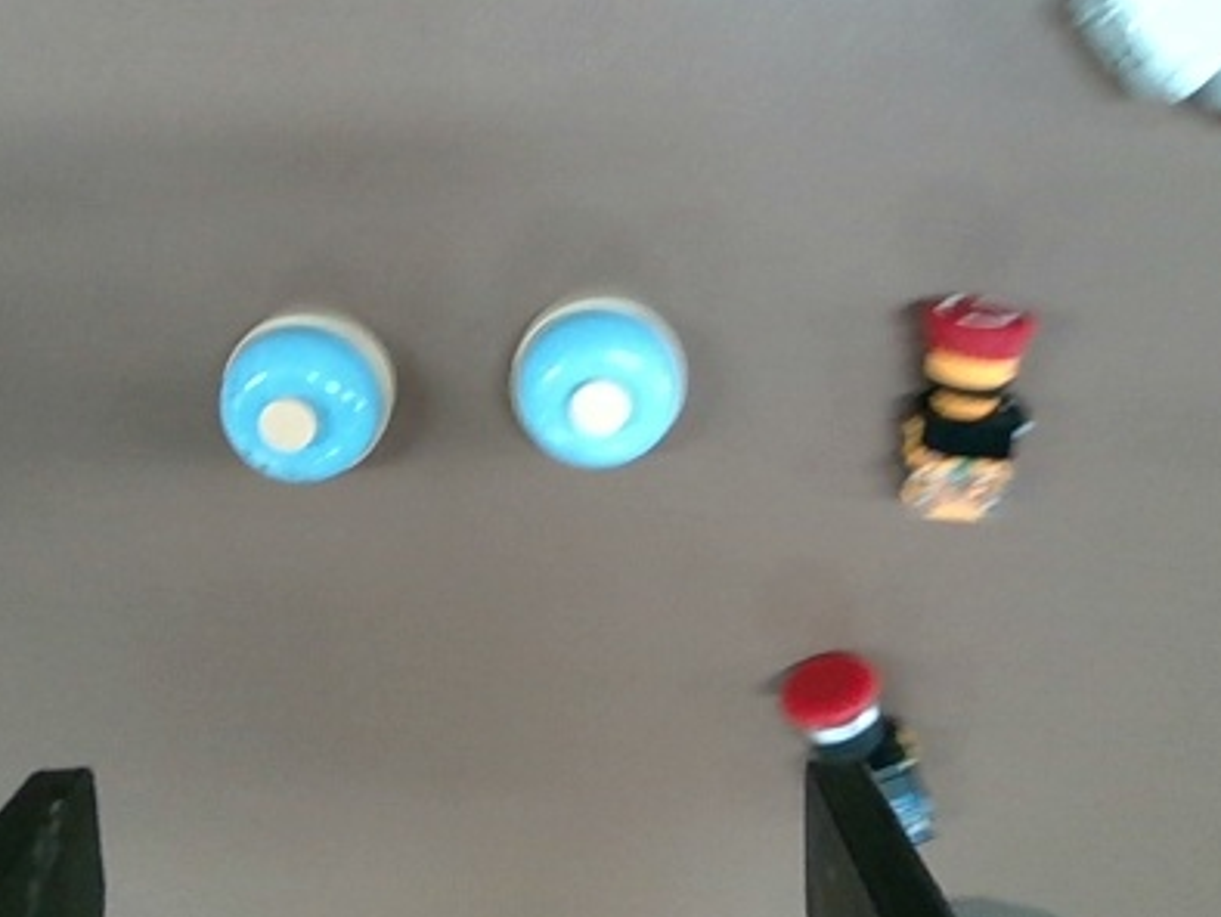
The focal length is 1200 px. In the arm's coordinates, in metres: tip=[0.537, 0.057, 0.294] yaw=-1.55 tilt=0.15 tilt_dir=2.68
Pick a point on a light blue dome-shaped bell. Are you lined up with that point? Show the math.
Light blue dome-shaped bell: pixel (602, 373)
Where the gripper would land: (548, 322)
Error right in the image ≈ 0.019 m
Error up in the image ≈ -0.013 m
Image right, in the arm's axes = (cos(yaw), sin(yaw)) = (cos(-1.55), sin(-1.55)) = (0.021, -1.000)
Image up, in the arm's axes = (-sin(yaw), cos(yaw)) = (1.000, 0.021)
Move = error right × image right + error up × image up = 0.019 × (0.021, -1.000) + (-0.013) × (1.000, 0.021) = (-0.013, -0.019) m
New position = tip + move = (0.537, 0.057) + (-0.013, -0.019) = (0.524, 0.038) m
Distance to move = √((-0.013)² + (-0.019)²) = 0.023 m
Lined up (within 0.02 m)? 0.023 ≥ 0.02, so no
